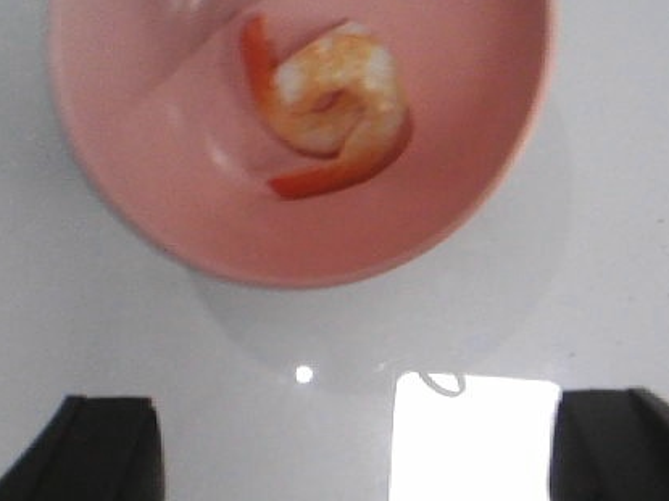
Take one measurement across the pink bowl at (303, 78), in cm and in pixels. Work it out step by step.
Real size ≈ 13.2 cm
Edges: (54, 78), (544, 78)
Size in pixels = 544 - 54 = 490 px
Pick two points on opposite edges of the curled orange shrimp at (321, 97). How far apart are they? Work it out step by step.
Real size ≈ 4.7 cm
Edges: (260, 110), (399, 82)
Size in pixels = √((399 - 260)² + (110 - 82)²) = 142 px
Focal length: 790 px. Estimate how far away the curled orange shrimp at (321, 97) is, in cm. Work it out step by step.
Distance from the camera = focal length · real size / size in pixels = 790 · 4.7 / 142 = 26.1 cm
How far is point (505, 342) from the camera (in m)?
0.277
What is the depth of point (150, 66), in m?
0.251
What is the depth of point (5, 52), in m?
0.277
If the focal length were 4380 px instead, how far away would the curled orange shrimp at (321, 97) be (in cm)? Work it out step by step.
Distance from the camera = focal length · real size / size in pixels = 4380 · 4.7 / 142 = 145.0 cm
